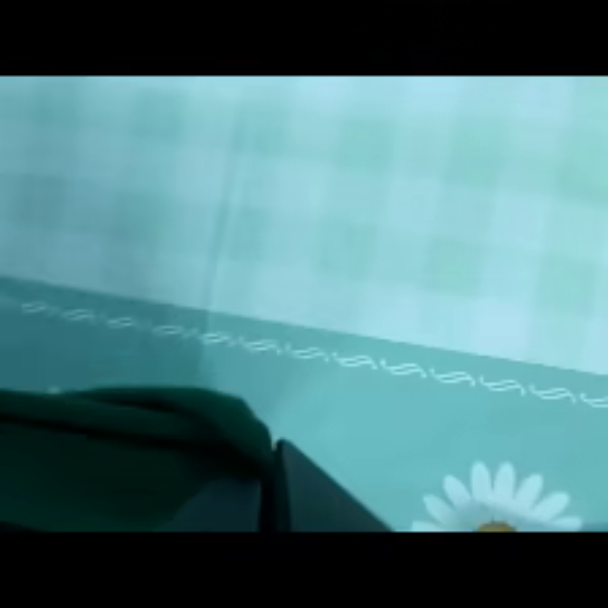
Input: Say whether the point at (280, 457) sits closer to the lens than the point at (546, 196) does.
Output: Yes.
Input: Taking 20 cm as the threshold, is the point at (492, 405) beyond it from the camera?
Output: Yes.
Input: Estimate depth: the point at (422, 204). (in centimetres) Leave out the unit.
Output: 47.1
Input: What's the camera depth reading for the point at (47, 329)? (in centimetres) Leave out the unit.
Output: 48.7
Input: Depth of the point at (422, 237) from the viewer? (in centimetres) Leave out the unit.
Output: 47.0
